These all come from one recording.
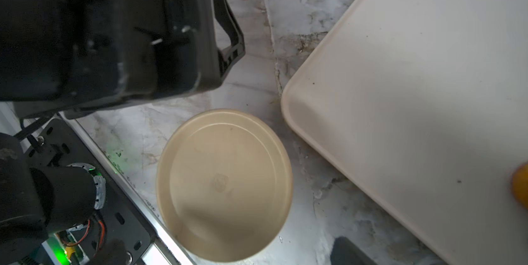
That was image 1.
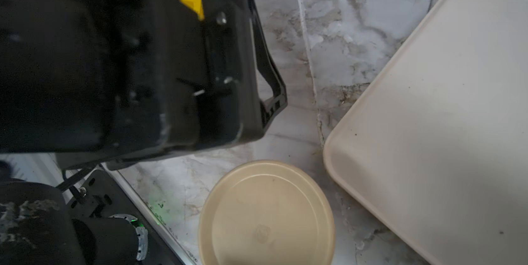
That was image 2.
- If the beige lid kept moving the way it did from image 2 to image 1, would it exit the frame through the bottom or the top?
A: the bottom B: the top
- B
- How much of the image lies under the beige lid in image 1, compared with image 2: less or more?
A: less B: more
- B
